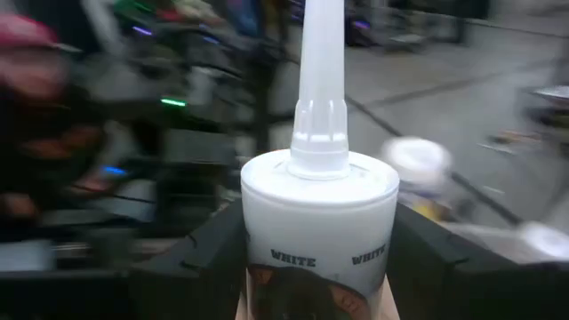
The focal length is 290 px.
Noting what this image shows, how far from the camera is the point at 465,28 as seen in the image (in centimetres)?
471.5

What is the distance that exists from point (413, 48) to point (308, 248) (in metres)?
5.13

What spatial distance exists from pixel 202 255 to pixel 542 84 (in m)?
4.04

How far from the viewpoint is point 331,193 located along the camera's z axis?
0.08 metres

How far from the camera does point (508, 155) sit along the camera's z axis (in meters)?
2.13

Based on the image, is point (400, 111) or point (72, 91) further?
point (400, 111)

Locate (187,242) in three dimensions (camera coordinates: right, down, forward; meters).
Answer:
(-0.023, 0.020, 0.070)

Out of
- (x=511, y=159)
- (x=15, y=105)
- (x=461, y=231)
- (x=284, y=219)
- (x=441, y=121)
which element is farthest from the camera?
(x=441, y=121)

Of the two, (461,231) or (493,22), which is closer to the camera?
(461,231)

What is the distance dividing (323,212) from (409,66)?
4.37 m

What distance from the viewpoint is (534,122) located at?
2438 millimetres

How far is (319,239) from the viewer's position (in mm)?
75

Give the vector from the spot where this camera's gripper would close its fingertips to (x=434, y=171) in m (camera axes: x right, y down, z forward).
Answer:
(0.253, -0.003, 0.387)

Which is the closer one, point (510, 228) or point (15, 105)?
point (15, 105)

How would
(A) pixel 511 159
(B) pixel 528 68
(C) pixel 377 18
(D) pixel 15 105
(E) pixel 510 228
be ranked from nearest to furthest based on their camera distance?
(D) pixel 15 105 → (E) pixel 510 228 → (A) pixel 511 159 → (B) pixel 528 68 → (C) pixel 377 18

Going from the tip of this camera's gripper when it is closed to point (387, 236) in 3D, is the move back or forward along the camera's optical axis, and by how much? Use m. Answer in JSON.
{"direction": "back", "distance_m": 0.027}

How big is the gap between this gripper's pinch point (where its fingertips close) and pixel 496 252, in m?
0.50

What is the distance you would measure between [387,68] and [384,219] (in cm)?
433.6

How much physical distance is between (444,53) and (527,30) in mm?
1553

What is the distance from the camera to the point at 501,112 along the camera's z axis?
263.0cm

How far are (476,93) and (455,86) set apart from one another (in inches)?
10.33

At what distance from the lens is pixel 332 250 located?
75 mm

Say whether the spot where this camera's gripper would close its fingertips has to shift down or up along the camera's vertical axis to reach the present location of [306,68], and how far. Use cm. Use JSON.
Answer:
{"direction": "up", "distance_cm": 4.5}

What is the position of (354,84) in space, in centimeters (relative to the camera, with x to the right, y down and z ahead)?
(91.4, -97.5, 363.9)

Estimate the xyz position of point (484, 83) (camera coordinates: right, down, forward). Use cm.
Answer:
(224.2, -87.5, 316.5)

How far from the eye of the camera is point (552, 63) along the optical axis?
10.885 ft

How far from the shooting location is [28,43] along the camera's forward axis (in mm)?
842
